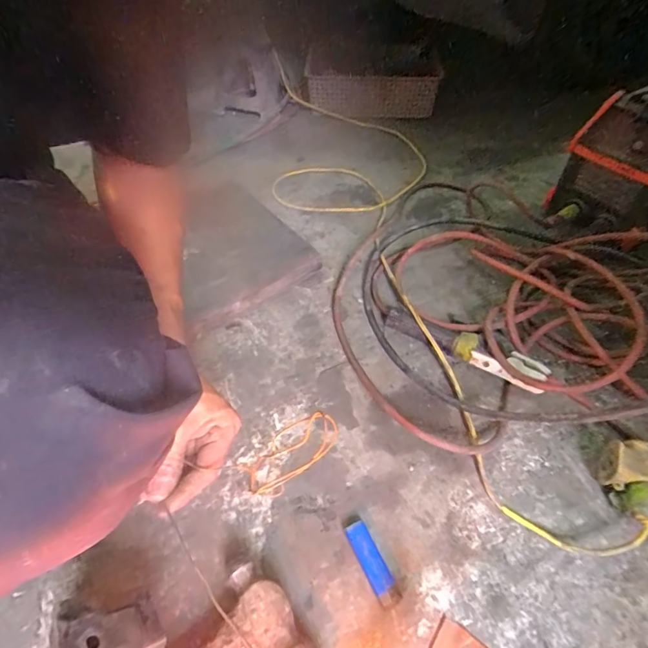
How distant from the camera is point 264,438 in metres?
0.514

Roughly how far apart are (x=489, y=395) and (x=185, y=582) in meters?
0.425

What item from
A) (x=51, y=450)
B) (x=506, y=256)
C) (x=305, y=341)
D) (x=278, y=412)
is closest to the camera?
(x=51, y=450)

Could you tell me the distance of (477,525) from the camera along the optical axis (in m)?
0.452

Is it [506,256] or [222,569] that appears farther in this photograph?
[506,256]

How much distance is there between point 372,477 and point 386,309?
26.2 centimetres

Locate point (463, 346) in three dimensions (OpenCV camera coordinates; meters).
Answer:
(0.194, 0.031, 0.575)

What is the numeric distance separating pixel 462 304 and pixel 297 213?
1.161 ft

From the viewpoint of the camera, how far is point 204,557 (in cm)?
43.2

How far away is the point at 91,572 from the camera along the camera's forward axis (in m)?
0.419

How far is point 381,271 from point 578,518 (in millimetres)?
430

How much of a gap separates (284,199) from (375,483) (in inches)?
23.38

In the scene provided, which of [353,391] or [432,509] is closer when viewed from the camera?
[432,509]

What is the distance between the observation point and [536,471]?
0.493m

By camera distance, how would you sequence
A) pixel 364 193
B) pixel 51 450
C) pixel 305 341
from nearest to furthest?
pixel 51 450 → pixel 305 341 → pixel 364 193

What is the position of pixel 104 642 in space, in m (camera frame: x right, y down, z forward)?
(-0.167, 0.242, 0.314)

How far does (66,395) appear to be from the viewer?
0.133m

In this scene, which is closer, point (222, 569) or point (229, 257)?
point (222, 569)

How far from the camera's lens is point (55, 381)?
0.431 ft

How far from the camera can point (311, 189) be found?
87.2cm

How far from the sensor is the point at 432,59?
3.487 feet

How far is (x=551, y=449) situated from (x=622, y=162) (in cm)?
48.4

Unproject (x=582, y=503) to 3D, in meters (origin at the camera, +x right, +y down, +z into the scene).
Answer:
(0.295, 0.204, 0.471)
